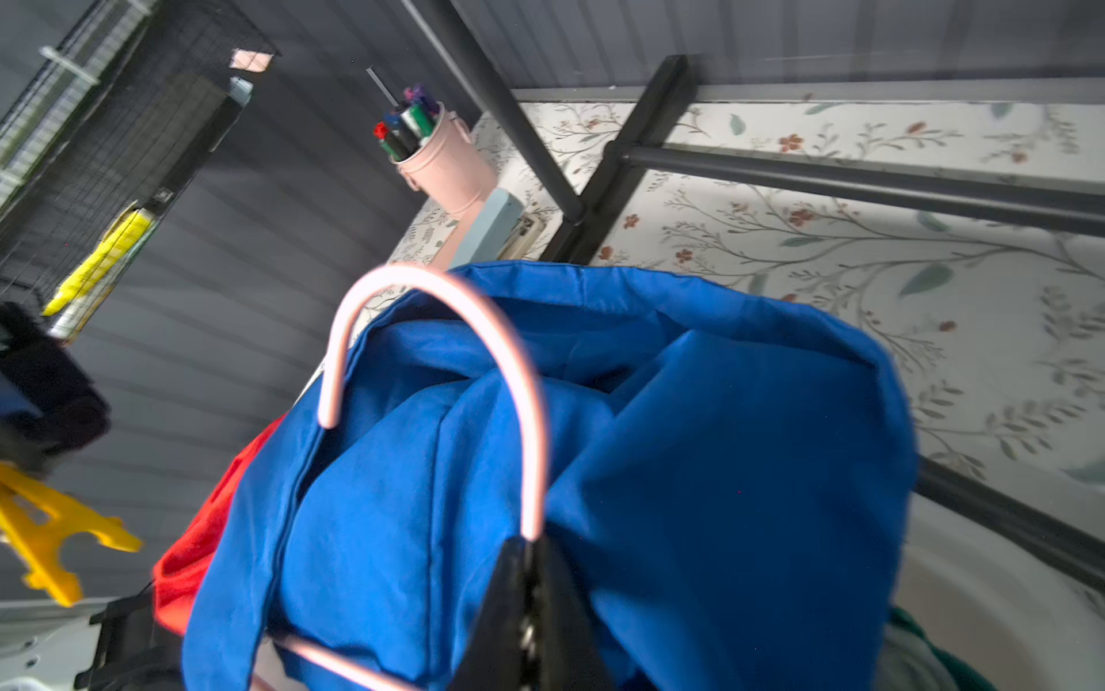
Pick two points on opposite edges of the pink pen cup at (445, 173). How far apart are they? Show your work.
Physical span: about 8.9 cm
Edges: (429, 195), (471, 138)
Apparent span = sqrt((471 - 429)^2 + (195 - 138)^2) = 71 px
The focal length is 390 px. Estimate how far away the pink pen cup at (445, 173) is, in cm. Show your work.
Depth = focal length * physical span / apparent span = 390 * 8.9 / 71 = 48.9 cm
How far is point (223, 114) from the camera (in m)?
0.385
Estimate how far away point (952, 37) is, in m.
0.290
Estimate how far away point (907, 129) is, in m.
0.290
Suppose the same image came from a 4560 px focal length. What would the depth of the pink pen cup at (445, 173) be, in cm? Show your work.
Depth = focal length * physical span / apparent span = 4560 * 8.9 / 71 = 571.6 cm
